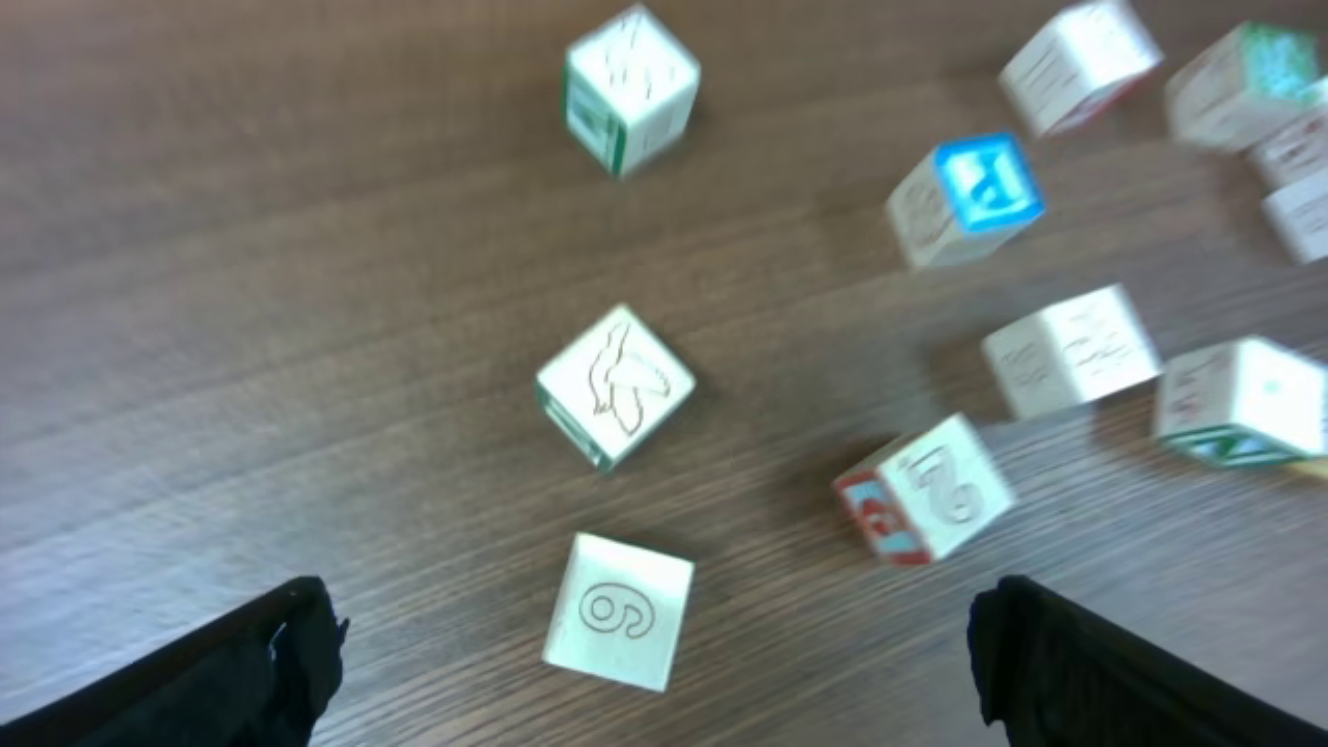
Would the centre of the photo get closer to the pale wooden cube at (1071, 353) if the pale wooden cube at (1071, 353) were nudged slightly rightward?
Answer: No.
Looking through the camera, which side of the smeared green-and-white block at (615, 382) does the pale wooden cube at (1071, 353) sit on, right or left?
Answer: Right.
